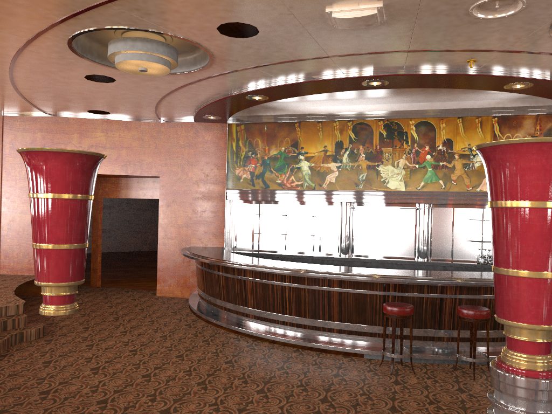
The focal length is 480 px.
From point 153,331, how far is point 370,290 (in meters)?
3.18

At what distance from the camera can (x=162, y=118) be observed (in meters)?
9.60

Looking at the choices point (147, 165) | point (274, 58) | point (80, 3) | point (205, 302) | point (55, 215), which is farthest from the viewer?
point (147, 165)

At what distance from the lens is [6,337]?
19.5 ft

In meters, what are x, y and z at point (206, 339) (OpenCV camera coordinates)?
(-0.95, 1.73, 6.56)

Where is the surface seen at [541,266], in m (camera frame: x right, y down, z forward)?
(0.86, 0.17, 1.54)

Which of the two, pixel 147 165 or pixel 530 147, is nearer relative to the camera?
pixel 530 147

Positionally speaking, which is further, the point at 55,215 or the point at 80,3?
the point at 80,3

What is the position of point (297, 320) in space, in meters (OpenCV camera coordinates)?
(0.29, 1.43, 6.41)

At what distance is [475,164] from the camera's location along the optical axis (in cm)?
839

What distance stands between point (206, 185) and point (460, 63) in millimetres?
5463

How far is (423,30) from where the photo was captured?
4.73 metres

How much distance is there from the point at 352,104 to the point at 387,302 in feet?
14.0

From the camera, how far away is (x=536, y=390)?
1549mm

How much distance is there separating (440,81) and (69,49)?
182 inches

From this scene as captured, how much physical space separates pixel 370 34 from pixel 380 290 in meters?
3.00

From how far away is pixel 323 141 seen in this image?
9.16 metres

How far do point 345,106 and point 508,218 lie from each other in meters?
7.67

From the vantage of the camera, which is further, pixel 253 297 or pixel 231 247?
pixel 231 247

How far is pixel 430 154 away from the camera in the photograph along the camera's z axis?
860 cm

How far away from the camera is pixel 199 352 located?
5.97 m

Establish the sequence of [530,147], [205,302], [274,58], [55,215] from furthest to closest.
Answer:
[205,302]
[274,58]
[55,215]
[530,147]

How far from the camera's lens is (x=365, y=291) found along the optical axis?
236 inches
